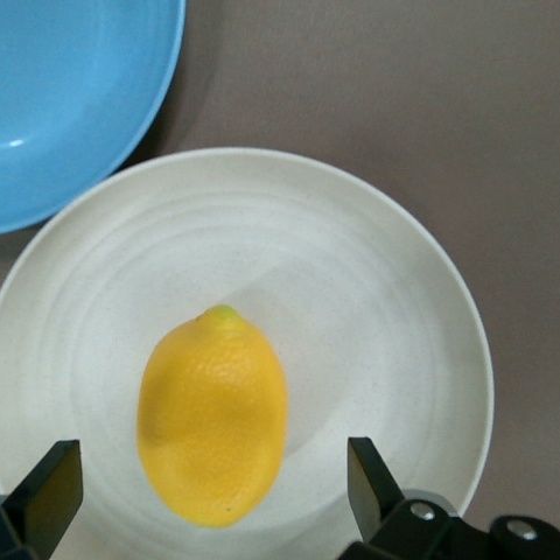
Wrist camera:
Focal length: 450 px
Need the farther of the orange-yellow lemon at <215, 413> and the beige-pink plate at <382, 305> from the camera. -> The beige-pink plate
